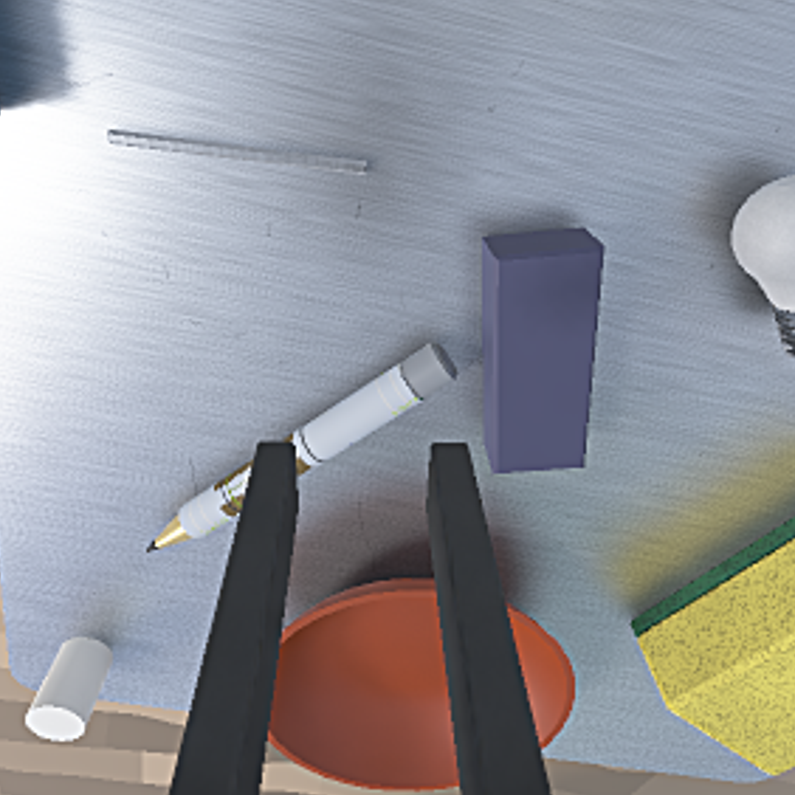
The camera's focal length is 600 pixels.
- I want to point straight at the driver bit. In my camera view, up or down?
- up
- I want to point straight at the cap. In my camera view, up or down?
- down
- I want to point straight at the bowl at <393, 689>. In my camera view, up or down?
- down
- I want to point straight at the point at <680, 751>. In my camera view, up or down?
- down
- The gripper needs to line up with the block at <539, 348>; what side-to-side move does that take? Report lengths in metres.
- 0.046 m to the right
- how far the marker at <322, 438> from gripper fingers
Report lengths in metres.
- 0.084 m
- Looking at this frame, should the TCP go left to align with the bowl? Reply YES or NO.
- NO
